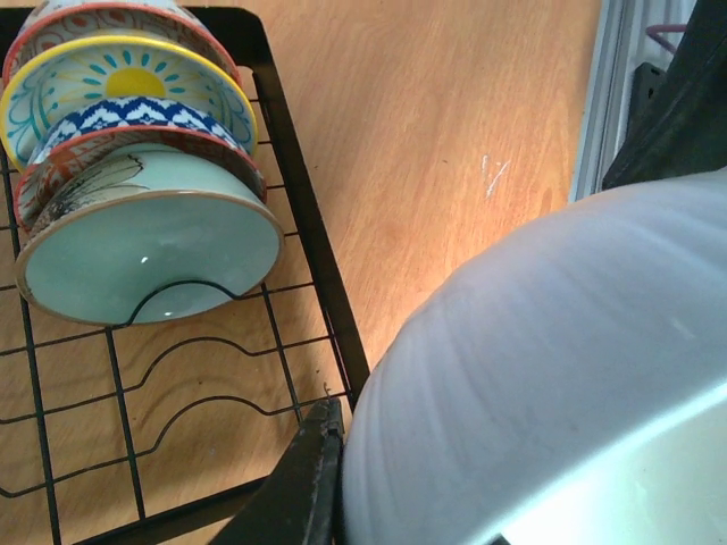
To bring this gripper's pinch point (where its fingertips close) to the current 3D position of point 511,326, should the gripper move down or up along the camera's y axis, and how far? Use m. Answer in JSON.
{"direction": "up", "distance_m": 0.027}

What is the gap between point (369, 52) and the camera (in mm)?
390

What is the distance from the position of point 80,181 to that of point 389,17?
0.333 metres

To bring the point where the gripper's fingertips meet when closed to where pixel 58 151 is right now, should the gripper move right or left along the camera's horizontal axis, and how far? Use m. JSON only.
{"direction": "left", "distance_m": 0.123}

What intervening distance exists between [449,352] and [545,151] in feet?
1.324

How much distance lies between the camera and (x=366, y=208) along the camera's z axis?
13.41 inches

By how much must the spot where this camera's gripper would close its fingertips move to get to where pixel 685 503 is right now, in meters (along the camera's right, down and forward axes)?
(0.075, 0.020, 0.007)

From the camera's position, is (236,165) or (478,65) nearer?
(236,165)

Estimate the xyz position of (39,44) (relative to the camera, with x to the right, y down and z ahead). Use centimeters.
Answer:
(-14.4, -10.1, 19.8)

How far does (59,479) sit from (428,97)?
0.380 metres

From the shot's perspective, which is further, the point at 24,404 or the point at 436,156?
the point at 436,156

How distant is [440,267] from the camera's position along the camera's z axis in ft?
1.123

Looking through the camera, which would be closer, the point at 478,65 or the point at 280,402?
the point at 280,402

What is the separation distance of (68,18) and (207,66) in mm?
60

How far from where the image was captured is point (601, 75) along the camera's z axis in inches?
18.38

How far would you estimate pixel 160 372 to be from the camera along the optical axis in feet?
0.877

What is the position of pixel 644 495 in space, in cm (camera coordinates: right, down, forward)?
(6.6, 5.3, 10.2)

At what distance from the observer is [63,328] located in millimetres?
260

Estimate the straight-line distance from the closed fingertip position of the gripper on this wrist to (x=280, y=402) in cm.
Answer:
19.9

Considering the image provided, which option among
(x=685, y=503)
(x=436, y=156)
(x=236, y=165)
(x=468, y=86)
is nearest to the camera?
(x=685, y=503)

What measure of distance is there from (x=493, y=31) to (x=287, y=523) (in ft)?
1.618

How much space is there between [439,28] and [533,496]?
459 mm

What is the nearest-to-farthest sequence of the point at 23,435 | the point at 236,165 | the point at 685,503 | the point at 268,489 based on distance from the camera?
1. the point at 268,489
2. the point at 685,503
3. the point at 236,165
4. the point at 23,435

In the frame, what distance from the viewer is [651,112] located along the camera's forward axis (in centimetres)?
10.5

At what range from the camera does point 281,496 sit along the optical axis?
0.200 feet

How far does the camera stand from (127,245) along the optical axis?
0.231 metres

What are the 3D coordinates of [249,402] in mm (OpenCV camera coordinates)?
(-68, 82, 271)
